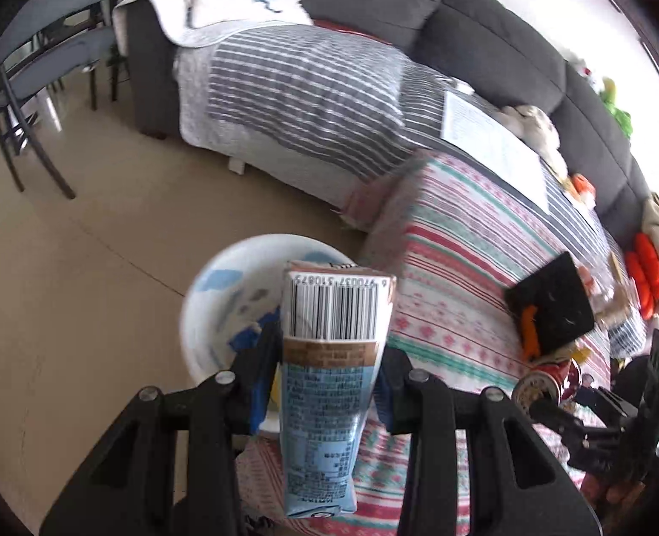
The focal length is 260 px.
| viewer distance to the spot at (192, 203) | 58.6 centimetres. |
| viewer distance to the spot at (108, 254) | 46.0 centimetres. |
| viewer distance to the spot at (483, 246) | 33.0 centimetres. |
